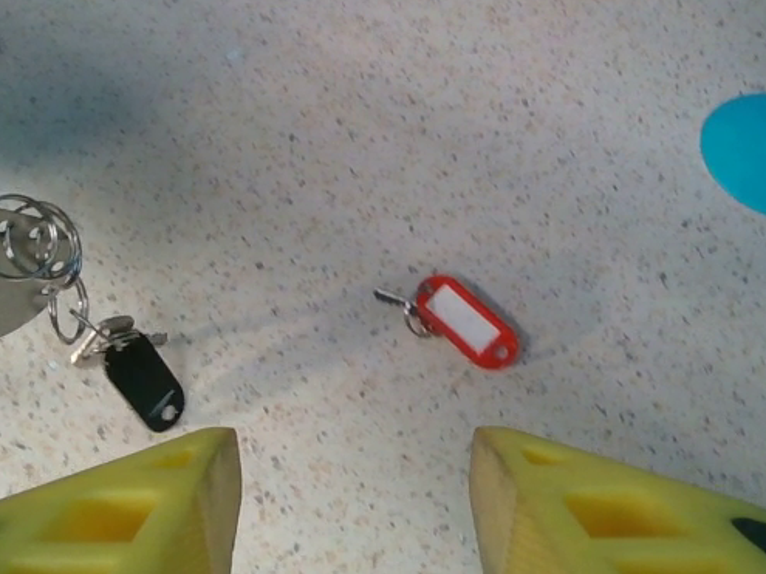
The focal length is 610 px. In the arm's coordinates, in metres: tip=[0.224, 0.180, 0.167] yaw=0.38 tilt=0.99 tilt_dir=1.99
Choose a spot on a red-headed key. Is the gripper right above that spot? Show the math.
Red-headed key: at (468, 322)
Where the gripper would land: (379, 533)
Error right in the picture ≈ 0.040 m
Error up in the picture ≈ 0.079 m
Picture right, in the arm's axes = (cos(yaw), sin(yaw)) = (cos(0.38), sin(0.38)) = (0.929, 0.371)
Picture up, in the arm's axes = (-sin(yaw), cos(yaw)) = (-0.371, 0.929)
Move = error right × picture right + error up × picture up = 0.040 × (0.929, 0.371) + 0.079 × (-0.371, 0.929) = (0.008, 0.088) m
Goal = tip + move = (0.224, 0.180) + (0.008, 0.088) = (0.232, 0.268) m
Length of the move = √(0.008² + 0.088²) = 0.088 m
Lined up (within 0.02 m)? 0.088 ≥ 0.02, so no
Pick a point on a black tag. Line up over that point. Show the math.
Black tag: at (144, 381)
Where the gripper would land: (379, 533)
Error right in the picture ≈ -0.093 m
Error up in the picture ≈ 0.055 m
Picture right, in the arm's axes = (cos(yaw), sin(yaw)) = (cos(0.38), sin(0.38)) = (0.929, 0.371)
Picture up, in the arm's axes = (-sin(yaw), cos(yaw)) = (-0.371, 0.929)
Move = error right × picture right + error up × picture up = -0.093 × (0.929, 0.371) + 0.055 × (-0.371, 0.929) = (-0.107, 0.017) m
Goal = tip + move = (0.224, 0.180) + (-0.107, 0.017) = (0.117, 0.197) m
Length of the move = √((-0.107)² + 0.017²) = 0.108 m
Lined up before the move (within 0.02 m)? 0.108 ≥ 0.02, so no
